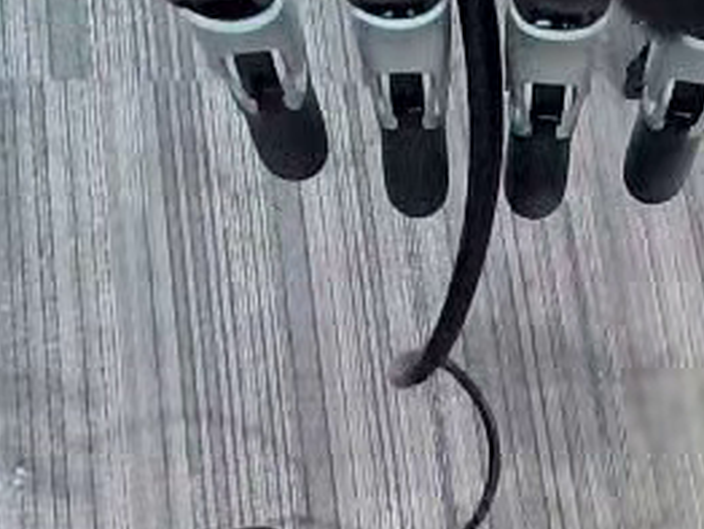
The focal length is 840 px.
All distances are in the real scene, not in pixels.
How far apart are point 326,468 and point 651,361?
27.8cm

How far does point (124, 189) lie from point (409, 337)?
0.237 metres

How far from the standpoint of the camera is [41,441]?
600mm

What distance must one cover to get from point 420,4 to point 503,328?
0.541 m

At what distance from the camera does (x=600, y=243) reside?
68.7cm

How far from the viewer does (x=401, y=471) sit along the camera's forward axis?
611 mm

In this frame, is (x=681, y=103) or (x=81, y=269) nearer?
(x=681, y=103)

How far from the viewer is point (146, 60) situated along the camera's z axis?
70.2 centimetres

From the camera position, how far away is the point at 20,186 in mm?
661

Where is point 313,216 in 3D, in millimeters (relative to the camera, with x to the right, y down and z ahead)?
(-28, -36, 672)

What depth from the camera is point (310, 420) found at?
618 millimetres

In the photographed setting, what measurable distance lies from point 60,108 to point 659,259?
484 mm

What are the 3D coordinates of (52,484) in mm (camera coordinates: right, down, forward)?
(-201, 152, 591)

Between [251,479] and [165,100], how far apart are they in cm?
29.9

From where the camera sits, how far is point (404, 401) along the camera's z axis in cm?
62.9

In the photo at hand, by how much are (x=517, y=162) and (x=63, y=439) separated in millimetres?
502

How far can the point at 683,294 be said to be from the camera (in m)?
0.680

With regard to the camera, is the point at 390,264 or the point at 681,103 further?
the point at 390,264

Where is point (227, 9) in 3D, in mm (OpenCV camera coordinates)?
(-17, -36, 132)

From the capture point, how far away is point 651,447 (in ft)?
2.074

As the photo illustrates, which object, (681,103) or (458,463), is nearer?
(681,103)
